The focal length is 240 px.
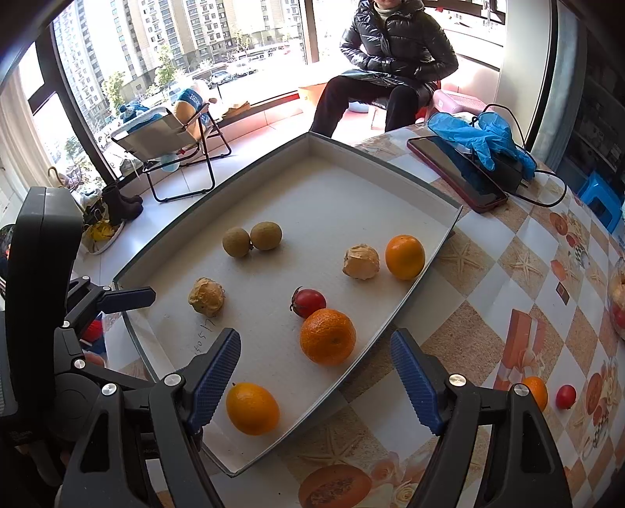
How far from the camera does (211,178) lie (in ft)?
3.80

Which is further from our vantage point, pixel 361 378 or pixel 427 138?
pixel 427 138

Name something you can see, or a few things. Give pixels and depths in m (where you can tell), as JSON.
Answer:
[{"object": "crumpled tan husk-like fruit", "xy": [206, 296], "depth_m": 0.174}, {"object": "small red fruit", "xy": [565, 396]}, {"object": "glossy red tomato", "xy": [309, 302], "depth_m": 0.170}, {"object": "table", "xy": [488, 265], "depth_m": 0.198}]

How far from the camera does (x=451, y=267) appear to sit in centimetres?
20.2

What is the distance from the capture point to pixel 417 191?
226 millimetres

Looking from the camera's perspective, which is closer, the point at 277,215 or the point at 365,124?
the point at 277,215

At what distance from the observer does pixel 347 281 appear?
0.655ft

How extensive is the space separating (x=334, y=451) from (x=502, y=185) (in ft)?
1.22

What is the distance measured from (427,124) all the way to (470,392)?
41.5 centimetres

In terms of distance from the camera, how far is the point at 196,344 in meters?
0.18

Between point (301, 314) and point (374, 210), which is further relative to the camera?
point (374, 210)

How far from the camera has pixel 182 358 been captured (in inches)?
6.70

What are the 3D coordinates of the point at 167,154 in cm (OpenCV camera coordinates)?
(-80.2, -61.5, 103.6)

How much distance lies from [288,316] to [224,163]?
1461 millimetres

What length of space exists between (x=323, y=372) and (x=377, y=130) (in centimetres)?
162.6

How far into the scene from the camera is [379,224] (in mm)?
230

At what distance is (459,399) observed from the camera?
6.0 cm

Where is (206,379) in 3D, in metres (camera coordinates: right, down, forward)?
(-0.039, 0.040, 0.074)
